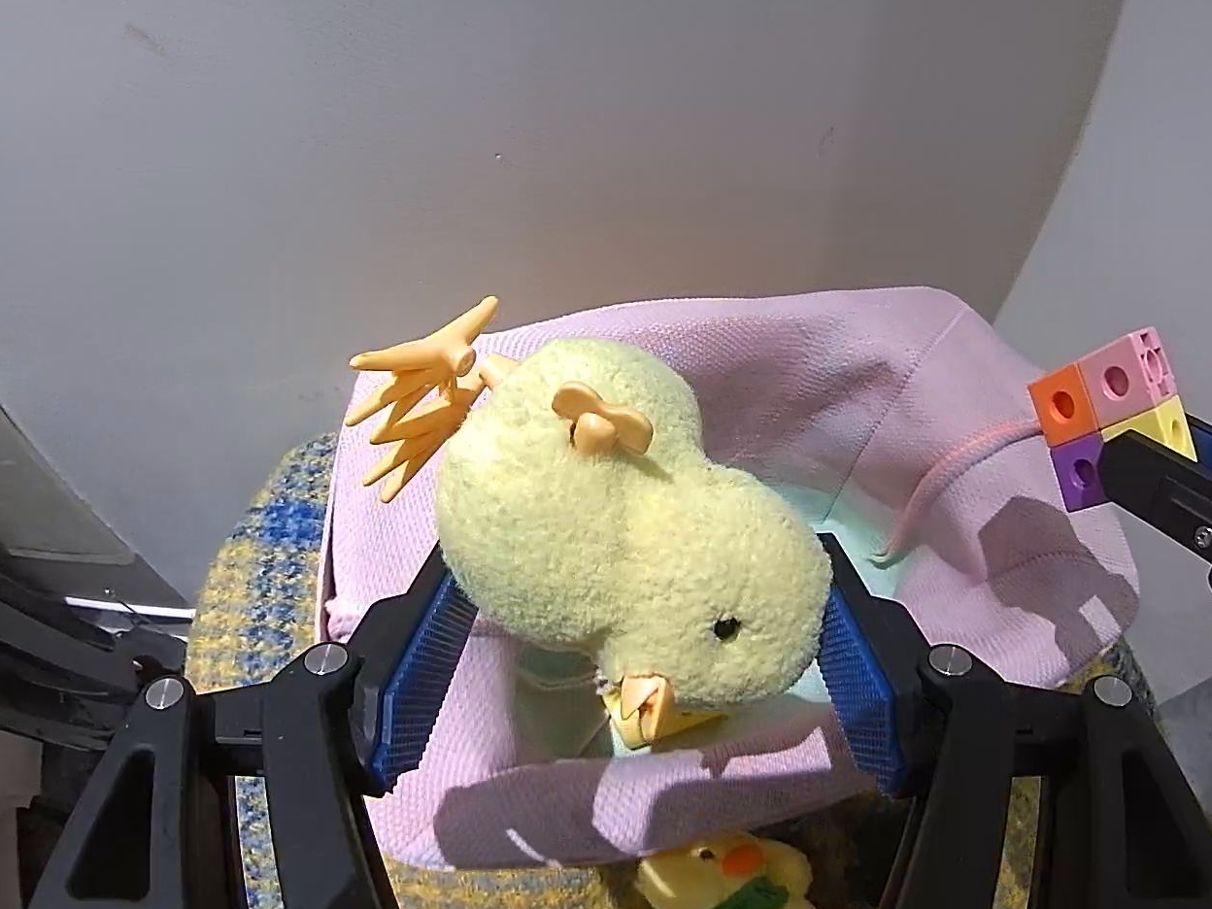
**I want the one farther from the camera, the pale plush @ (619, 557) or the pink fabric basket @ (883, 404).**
The pink fabric basket

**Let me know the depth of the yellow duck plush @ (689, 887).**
17.8 cm

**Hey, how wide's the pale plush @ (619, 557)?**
4.2 cm

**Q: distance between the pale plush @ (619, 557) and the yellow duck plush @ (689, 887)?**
20.2 cm

